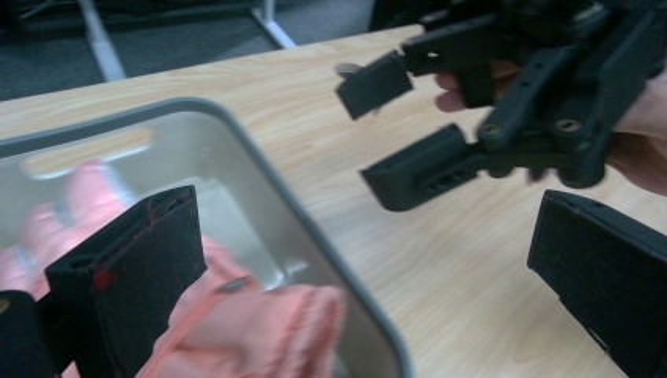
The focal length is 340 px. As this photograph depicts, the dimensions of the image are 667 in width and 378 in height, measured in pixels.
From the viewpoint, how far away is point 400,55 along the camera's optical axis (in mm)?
184

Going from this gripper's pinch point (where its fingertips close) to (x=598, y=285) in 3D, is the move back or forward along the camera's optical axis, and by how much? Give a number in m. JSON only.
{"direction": "back", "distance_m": 0.042}

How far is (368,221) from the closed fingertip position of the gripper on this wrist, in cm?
22.8

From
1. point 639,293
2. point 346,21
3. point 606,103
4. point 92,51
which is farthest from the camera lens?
point 346,21

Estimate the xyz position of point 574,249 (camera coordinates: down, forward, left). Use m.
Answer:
(0.014, 0.077, -0.055)

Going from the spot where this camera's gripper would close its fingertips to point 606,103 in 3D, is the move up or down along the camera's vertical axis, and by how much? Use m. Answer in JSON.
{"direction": "up", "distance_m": 0.036}

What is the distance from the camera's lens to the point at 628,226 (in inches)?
2.70

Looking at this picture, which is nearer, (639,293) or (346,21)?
(639,293)

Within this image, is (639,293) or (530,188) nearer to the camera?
(639,293)

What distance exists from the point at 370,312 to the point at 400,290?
11.4 centimetres

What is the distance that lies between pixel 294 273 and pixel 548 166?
198 mm

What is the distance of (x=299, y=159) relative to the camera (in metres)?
0.374

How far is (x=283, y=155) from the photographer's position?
0.375 m

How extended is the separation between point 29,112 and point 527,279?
53.0 cm

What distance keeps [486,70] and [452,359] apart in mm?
218

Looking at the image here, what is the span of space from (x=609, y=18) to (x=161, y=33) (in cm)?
178.4

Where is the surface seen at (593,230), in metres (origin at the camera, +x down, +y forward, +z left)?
(0.009, 0.072, -0.055)

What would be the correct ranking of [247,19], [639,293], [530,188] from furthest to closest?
[247,19] > [530,188] > [639,293]

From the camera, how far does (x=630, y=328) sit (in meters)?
0.065

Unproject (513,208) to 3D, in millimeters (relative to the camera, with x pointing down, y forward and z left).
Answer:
(22, 387, -205)

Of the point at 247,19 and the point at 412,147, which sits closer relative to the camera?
the point at 412,147

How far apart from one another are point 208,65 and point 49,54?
4.319ft

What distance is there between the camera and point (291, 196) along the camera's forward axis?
0.230 m

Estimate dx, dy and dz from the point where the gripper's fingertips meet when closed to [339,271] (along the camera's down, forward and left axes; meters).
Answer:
(0.042, 0.092, 0.006)

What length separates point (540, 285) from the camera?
0.328m

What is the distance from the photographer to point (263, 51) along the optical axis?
5.240 ft

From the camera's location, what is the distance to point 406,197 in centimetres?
13.0
